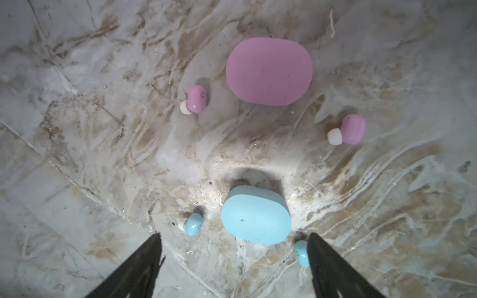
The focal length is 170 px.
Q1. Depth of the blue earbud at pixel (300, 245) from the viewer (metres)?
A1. about 0.155 m

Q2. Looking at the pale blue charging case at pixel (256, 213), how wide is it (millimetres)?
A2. about 57 mm

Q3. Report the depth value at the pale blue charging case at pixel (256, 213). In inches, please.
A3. about 5.4 in

